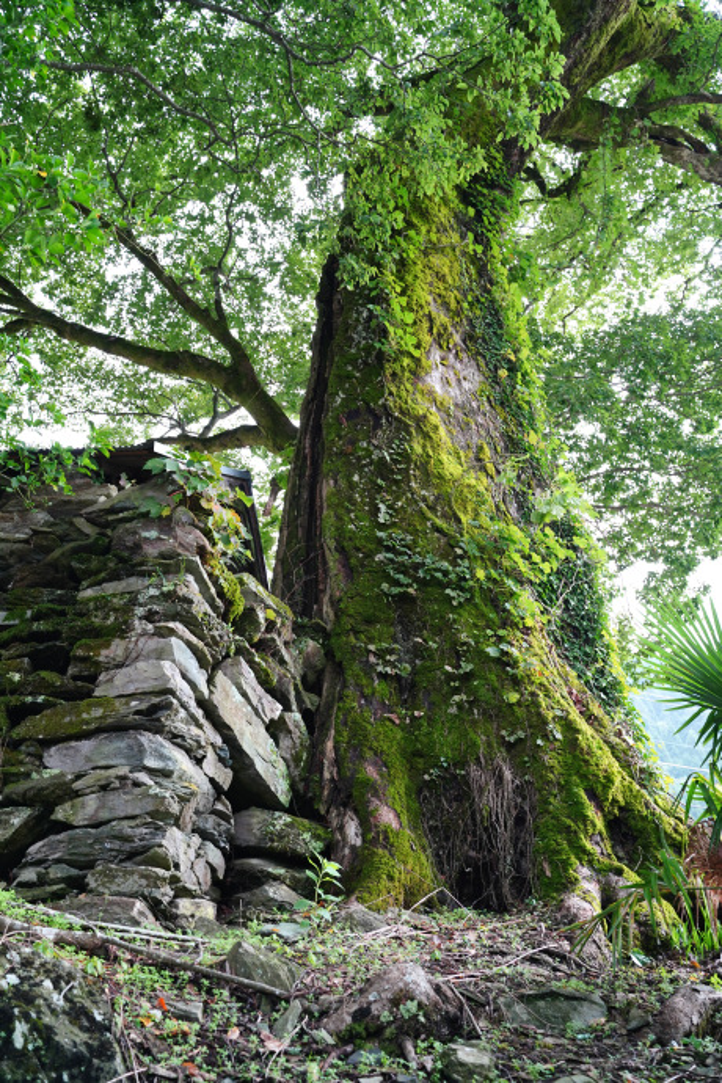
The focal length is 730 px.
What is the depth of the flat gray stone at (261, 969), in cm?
273.8
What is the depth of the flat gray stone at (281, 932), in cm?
347.3
